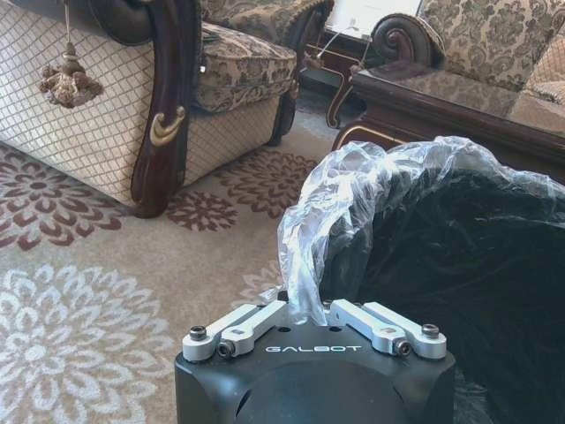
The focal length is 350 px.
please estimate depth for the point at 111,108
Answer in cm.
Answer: 81.3
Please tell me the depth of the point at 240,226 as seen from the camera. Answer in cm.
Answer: 104.1
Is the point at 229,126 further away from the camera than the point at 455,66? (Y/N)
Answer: N
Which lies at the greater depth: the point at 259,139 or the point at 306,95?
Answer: point at 306,95
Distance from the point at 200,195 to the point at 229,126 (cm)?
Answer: 24.8
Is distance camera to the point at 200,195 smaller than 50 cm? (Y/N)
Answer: N
